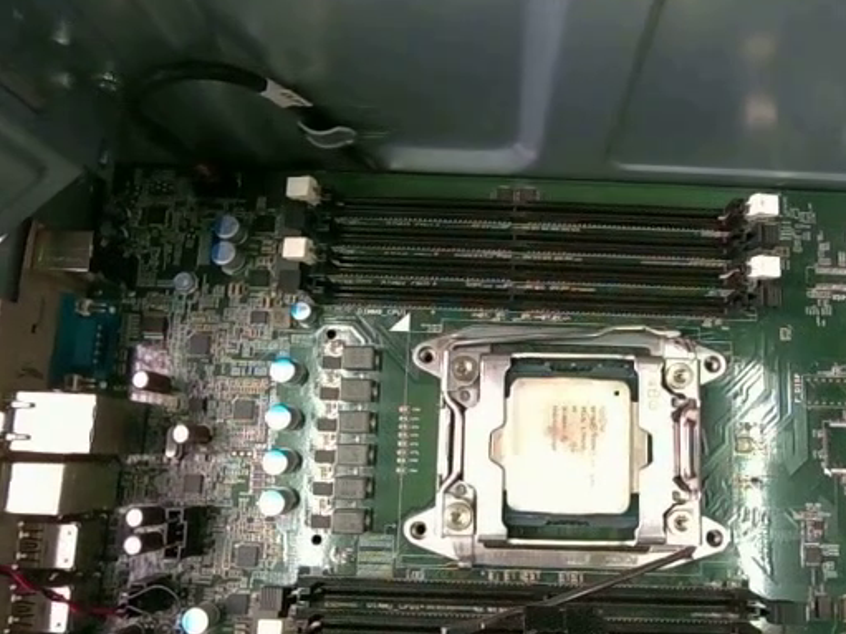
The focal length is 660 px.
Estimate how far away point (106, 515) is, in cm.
20.5
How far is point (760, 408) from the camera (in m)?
0.22
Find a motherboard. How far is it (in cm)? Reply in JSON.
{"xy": [437, 399], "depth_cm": 21.3}
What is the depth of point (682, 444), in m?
0.21
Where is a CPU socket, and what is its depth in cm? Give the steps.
Position in the image: (570, 456)
Edge pixels: (439, 447), (699, 447)
Size in the image = 699 - 439 = 260 px
True size ≈ 8.2 cm
Depth = focal length × true size / size in the image = 660 × 8.2 / 260 = 20.8 cm
